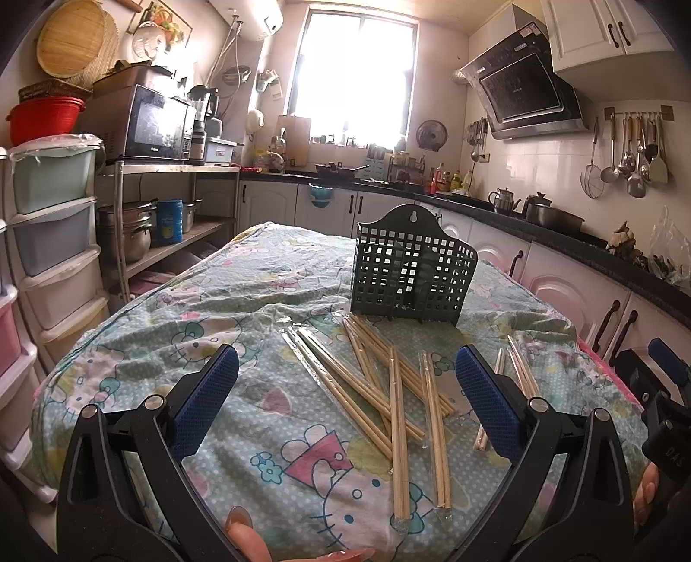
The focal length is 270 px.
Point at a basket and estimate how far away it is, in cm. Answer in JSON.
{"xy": [411, 270], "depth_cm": 38.0}
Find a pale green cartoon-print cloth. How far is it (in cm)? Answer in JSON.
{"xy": [279, 451], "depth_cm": 15.9}
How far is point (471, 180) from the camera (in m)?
1.862
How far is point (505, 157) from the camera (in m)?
1.510
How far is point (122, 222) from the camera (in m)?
0.665
